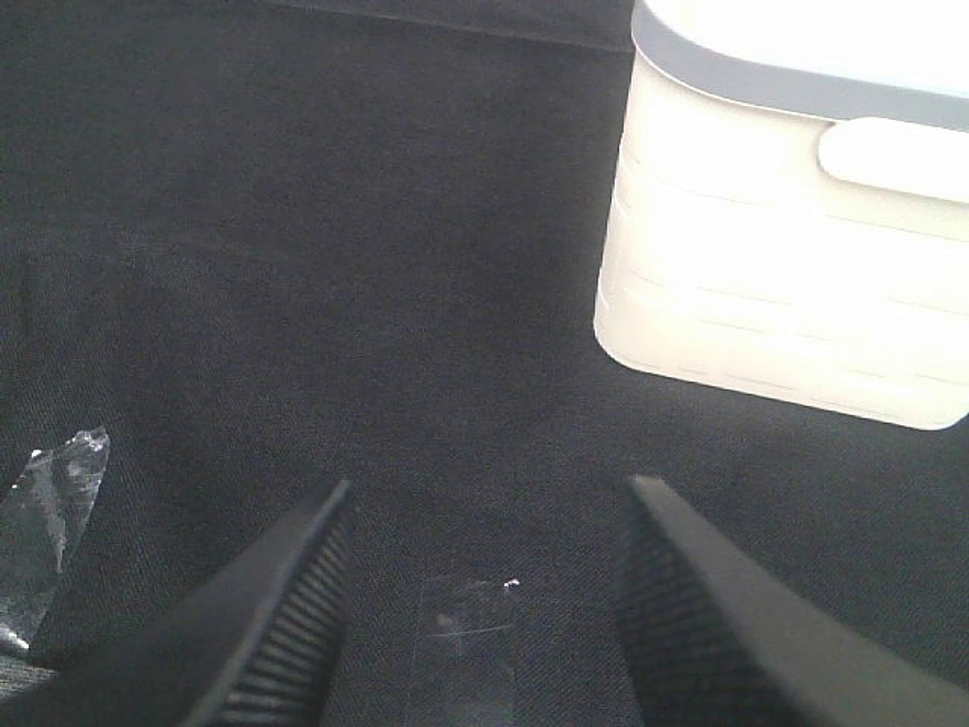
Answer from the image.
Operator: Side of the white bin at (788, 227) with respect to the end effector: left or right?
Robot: right
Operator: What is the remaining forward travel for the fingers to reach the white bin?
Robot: 21.6 centimeters
